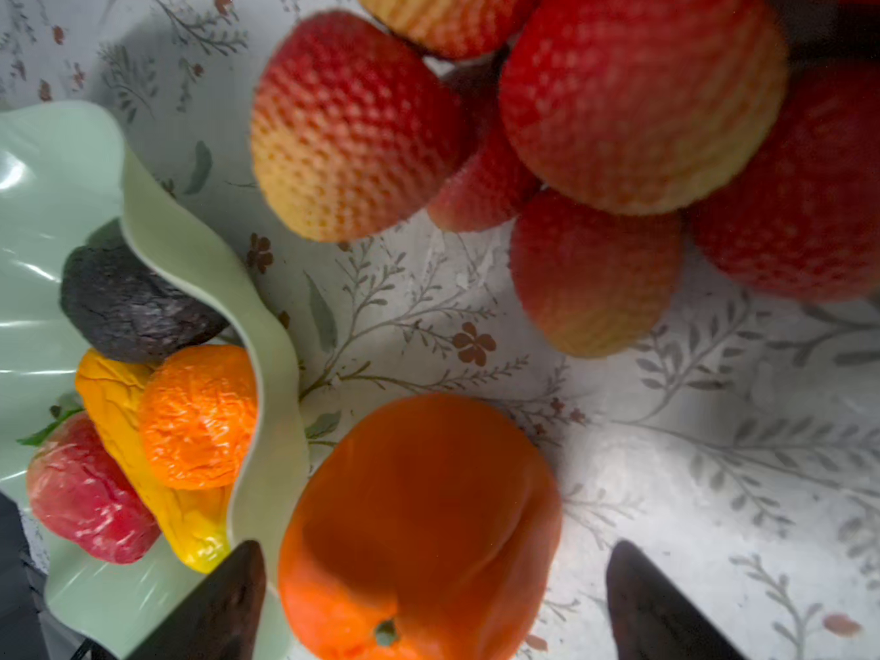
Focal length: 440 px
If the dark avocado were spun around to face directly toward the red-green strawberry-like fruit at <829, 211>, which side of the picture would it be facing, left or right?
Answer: Right.
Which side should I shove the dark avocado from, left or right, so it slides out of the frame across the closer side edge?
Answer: Right.
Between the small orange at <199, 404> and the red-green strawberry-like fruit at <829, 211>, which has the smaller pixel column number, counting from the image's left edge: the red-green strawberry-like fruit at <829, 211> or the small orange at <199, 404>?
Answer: The small orange.
